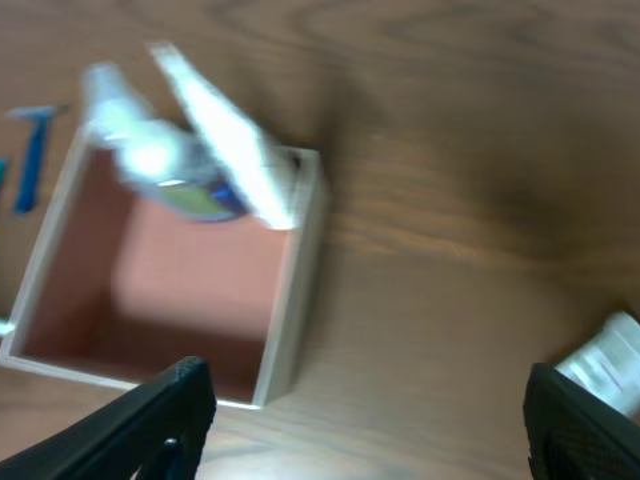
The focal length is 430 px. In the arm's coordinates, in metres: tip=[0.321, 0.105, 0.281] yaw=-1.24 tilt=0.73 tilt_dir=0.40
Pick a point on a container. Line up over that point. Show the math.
Container: pixel (168, 294)
Where the gripper would land: (384, 376)
Error right in the picture ≈ -0.200 m
Error up in the picture ≈ 0.072 m
Picture right, in the arm's axes = (cos(yaw), sin(yaw)) = (cos(-1.24), sin(-1.24)) = (0.325, -0.946)
Picture up, in the arm's axes = (-sin(yaw), cos(yaw)) = (0.946, 0.325)
Move = error right × picture right + error up × picture up = -0.200 × (0.325, -0.946) + 0.072 × (0.946, 0.325) = (0.003, 0.213) m
Goal = tip + move = (0.321, 0.105) + (0.003, 0.213) = (0.324, 0.318) m
Distance to move = √(0.003² + 0.213²) = 0.213 m
Lined up before moving (within 0.02 m)? 0.213 ≥ 0.02, so no
